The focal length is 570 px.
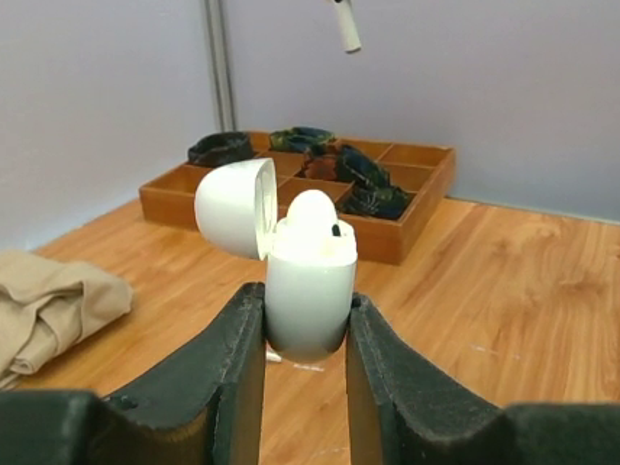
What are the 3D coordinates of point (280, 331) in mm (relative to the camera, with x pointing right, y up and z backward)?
(-7, -22, -126)

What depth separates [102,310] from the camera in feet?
1.644

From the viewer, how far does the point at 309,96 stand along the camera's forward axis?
0.911 m

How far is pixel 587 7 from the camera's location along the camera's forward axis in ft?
2.209

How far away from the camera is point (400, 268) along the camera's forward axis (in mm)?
604

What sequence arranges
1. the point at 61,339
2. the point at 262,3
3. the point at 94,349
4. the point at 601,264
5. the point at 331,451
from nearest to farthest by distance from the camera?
1. the point at 331,451
2. the point at 61,339
3. the point at 94,349
4. the point at 601,264
5. the point at 262,3

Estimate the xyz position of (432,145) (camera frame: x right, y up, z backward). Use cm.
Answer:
(18.1, 12.9, -83.8)

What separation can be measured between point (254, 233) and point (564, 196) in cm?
74.5

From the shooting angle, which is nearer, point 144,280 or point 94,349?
point 94,349

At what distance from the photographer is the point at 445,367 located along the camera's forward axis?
460 mm

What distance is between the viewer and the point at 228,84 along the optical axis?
97.1 centimetres

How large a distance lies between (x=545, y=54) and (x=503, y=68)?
0.179 feet

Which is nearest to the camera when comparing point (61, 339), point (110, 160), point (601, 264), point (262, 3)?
point (61, 339)

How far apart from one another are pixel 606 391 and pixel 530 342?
0.236 ft

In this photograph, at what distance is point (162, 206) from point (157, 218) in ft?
0.076

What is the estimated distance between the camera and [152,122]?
863 millimetres

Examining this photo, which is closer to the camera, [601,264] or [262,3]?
[601,264]

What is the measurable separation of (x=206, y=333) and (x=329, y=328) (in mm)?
30

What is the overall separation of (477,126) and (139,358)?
0.554 meters

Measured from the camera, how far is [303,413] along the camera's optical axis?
0.423 meters

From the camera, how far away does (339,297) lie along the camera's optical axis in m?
0.123

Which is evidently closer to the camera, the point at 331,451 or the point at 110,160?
the point at 331,451

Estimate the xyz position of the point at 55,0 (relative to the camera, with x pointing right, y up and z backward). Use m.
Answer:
(-0.313, 0.285, -0.688)
